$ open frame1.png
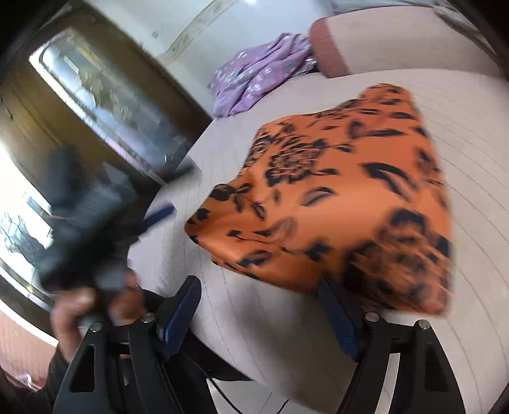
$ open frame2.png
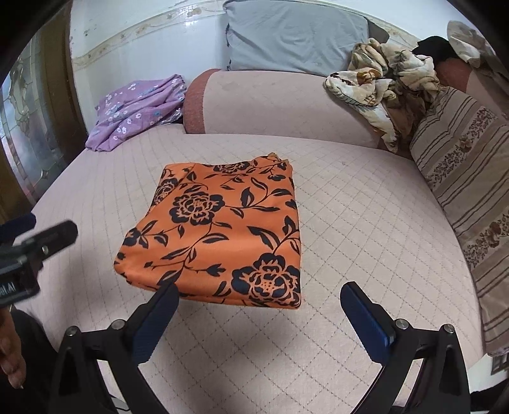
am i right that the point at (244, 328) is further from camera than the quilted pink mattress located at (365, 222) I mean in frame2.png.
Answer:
No.
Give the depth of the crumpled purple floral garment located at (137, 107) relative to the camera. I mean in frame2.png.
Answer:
It's roughly 53.7 centimetres from the lens.
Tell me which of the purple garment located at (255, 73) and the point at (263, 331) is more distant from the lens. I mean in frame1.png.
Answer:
I'd go with the purple garment located at (255, 73).
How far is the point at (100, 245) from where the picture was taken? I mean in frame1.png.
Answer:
Approximately 12.8 centimetres.
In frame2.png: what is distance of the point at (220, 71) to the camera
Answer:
Roughly 58.6 centimetres from the viewpoint.
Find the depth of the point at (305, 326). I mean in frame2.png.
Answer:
Looks like 21.4 centimetres.
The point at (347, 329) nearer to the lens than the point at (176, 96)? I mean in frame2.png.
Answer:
Yes.
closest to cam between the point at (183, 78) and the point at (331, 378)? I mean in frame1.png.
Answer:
That's the point at (331, 378).
